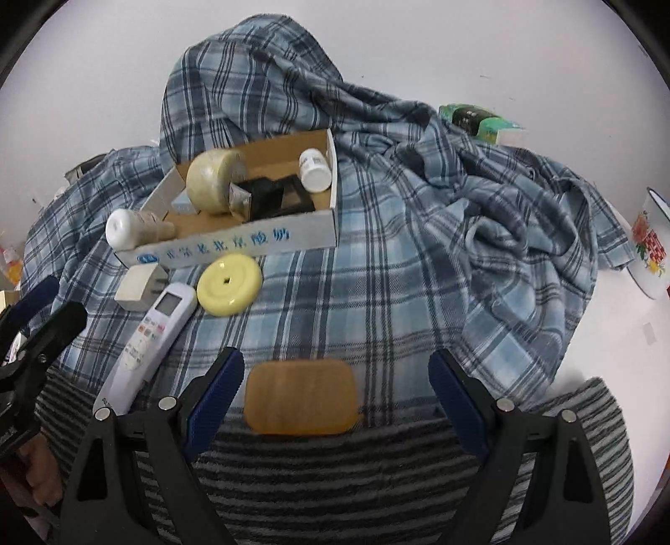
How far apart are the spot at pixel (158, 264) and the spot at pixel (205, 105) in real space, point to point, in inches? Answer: 9.1in.
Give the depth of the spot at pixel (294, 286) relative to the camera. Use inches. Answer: 7.7in.
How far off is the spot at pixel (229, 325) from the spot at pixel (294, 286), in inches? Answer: 2.3in.
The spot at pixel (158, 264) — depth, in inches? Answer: 8.2in.
